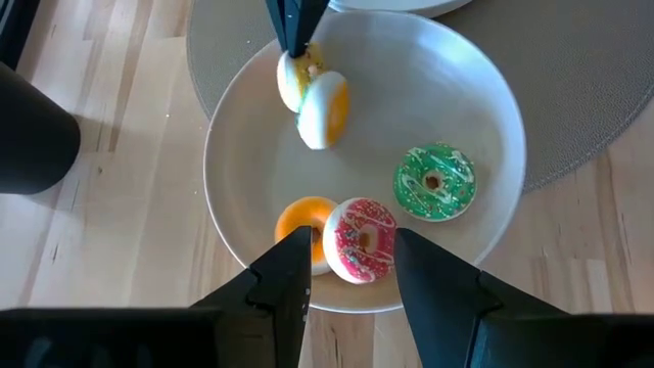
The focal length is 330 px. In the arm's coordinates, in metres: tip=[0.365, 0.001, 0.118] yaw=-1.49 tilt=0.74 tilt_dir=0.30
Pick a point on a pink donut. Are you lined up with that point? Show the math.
Pink donut: pixel (360, 225)
Going straight down, the gripper lands at: (376, 271)
Offset right in the image ≈ -0.007 m
Offset up in the image ≈ 0.025 m
Image right, in the arm's axes = (cos(yaw), sin(yaw)) = (cos(-1.49), sin(-1.49)) = (0.081, -0.997)
Image up, in the arm's axes = (-sin(yaw), cos(yaw)) = (0.997, 0.081)
Move = offset right × image right + offset up × image up = -0.007 × (0.081, -0.997) + 0.025 × (0.997, 0.081) = (0.024, 0.009) m
New position = tip + move = (0.365, 0.001) + (0.024, 0.009) = (0.389, 0.010) m
Length of the move = √(0.024² + 0.009²) = 0.026 m
Lined up (within 0.02 m)? 0.026 ≥ 0.02, so no
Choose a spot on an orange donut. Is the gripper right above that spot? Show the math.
Orange donut: pixel (308, 213)
Going straight down, the gripper lands at: (376, 271)
Offset right in the image ≈ -0.040 m
Offset up in the image ≈ 0.037 m
Image right, in the arm's axes = (cos(yaw), sin(yaw)) = (cos(-1.49), sin(-1.49)) = (0.081, -0.997)
Image up, in the arm's axes = (-sin(yaw), cos(yaw)) = (0.997, 0.081)
Move = offset right × image right + offset up × image up = -0.040 × (0.081, -0.997) + 0.037 × (0.997, 0.081) = (0.034, 0.043) m
New position = tip + move = (0.365, 0.001) + (0.034, 0.043) = (0.399, 0.044) m
Length of the move = √(0.034² + 0.043²) = 0.055 m
Lined up (within 0.02 m)? 0.055 ≥ 0.02, so no
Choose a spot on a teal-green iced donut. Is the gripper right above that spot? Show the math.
Teal-green iced donut: pixel (434, 180)
Going straight down, the gripper lands at: (376, 271)
Offset right in the image ≈ 0.038 m
Offset up in the image ≈ 0.055 m
Image right, in the arm's axes = (cos(yaw), sin(yaw)) = (cos(-1.49), sin(-1.49)) = (0.081, -0.997)
Image up, in the arm's axes = (-sin(yaw), cos(yaw)) = (0.997, 0.081)
Move = offset right × image right + offset up × image up = 0.038 × (0.081, -0.997) + 0.055 × (0.997, 0.081) = (0.058, -0.033) m
New position = tip + move = (0.365, 0.001) + (0.058, -0.033) = (0.423, -0.032) m
Length of the move = √(0.058² + (-0.033)²) = 0.067 m
Lined up (within 0.02 m)? 0.067 ≥ 0.02, so no
